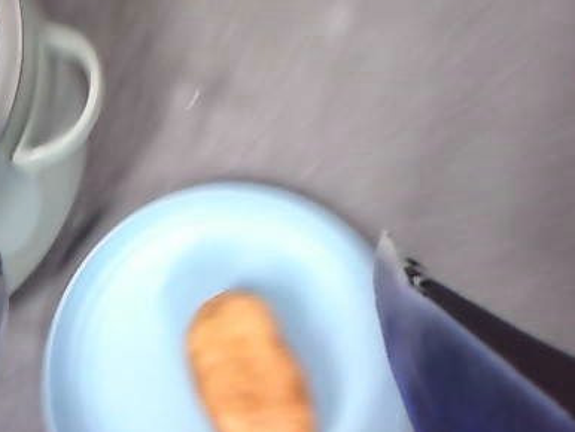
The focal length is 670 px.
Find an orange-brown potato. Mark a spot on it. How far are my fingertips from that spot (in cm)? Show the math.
Where the fingertips would meet: pixel (193, 270), depth ≈ 13.4 cm
Orange-brown potato: pixel (249, 377), depth ≈ 33.1 cm
Forward = object depth - fingertip depth = 33.1 - 13.4 = 19.7 cm
Right of the fingertips ≈ 2.8 cm
Down from the fingertips ≈ 9.1 cm
Distance = √(forward² + right² + down²) = √(19.7² + 2.8² + 9.1²) = 21.9 cm
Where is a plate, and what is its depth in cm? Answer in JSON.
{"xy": [124, 410], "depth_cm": 38.1}
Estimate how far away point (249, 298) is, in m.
0.35
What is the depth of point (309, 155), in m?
0.43
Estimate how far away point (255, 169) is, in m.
0.43
